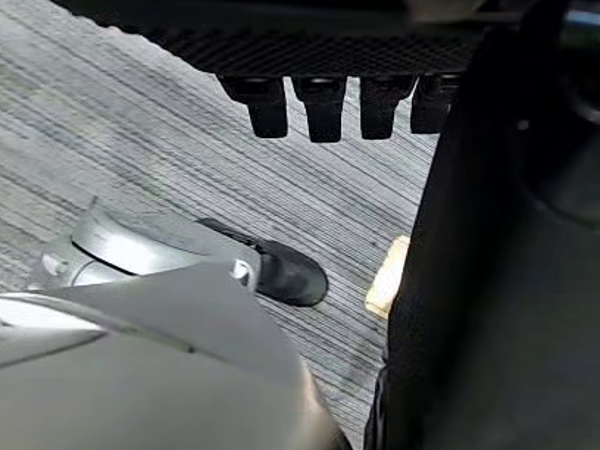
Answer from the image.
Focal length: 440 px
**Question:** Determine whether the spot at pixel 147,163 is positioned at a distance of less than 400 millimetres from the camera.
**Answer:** No.

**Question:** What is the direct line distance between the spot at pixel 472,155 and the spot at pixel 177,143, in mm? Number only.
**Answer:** 564

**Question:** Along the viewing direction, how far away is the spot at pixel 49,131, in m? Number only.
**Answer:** 0.57

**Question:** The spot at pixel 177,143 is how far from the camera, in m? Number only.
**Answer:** 0.58

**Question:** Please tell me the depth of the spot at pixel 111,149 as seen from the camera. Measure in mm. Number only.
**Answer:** 574

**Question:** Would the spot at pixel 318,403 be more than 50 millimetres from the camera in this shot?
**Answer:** Yes.

